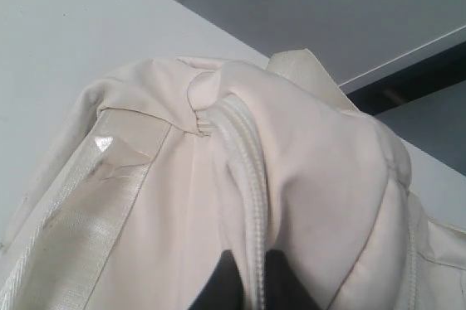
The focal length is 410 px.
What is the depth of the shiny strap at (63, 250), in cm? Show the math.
Real size ≈ 3.8 cm
Edges: (31, 235), (102, 268)
Size in pixels = √((102 - 31)² + (268 - 235)²) = 78 px
Depth = focal length · real size / size in pixels = 410 · 3.8 / 78 = 20.0 cm
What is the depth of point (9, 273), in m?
0.202
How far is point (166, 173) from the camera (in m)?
0.249
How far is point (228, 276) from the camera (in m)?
0.098
